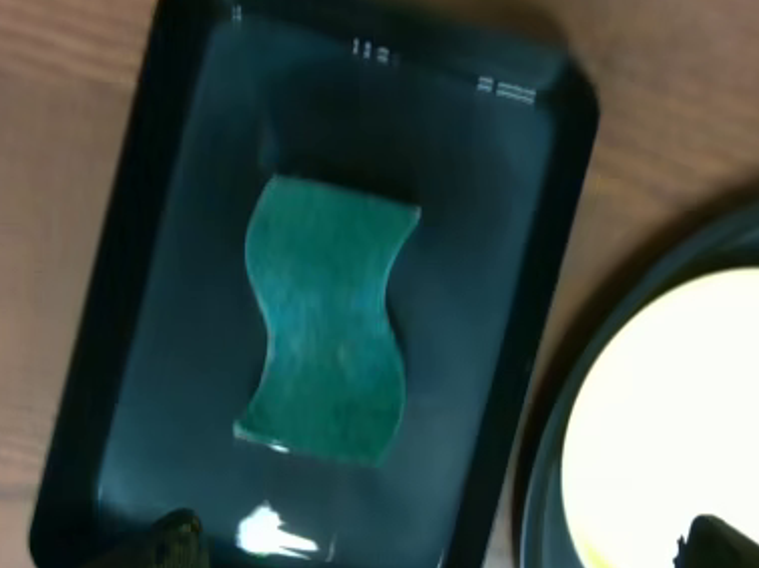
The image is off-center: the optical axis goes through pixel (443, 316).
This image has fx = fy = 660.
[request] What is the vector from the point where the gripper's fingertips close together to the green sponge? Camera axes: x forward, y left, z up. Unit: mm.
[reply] 182, 47, 69
